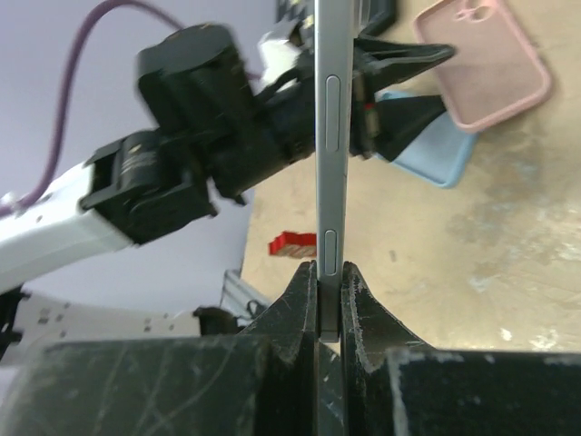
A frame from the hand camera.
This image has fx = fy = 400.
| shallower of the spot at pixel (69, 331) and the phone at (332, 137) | The phone at (332, 137) |
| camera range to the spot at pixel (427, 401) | 1.2 inches |
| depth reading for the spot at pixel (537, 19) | 11.9 inches |
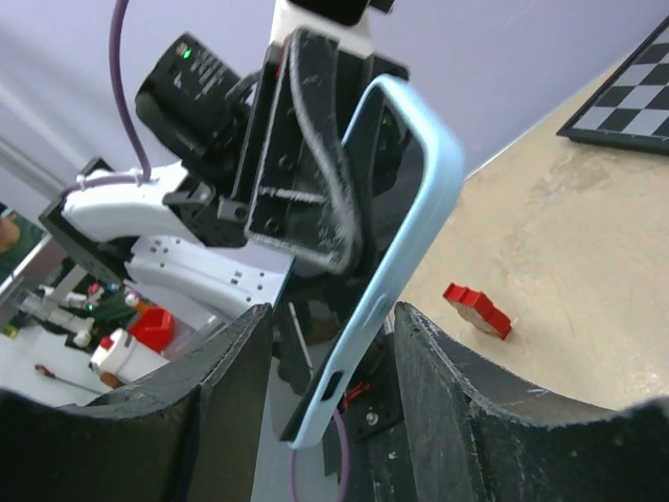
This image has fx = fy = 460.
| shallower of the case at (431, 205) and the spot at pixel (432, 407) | The spot at pixel (432, 407) |
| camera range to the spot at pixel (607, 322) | 15.9 inches |
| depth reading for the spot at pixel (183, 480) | 2.5 inches |
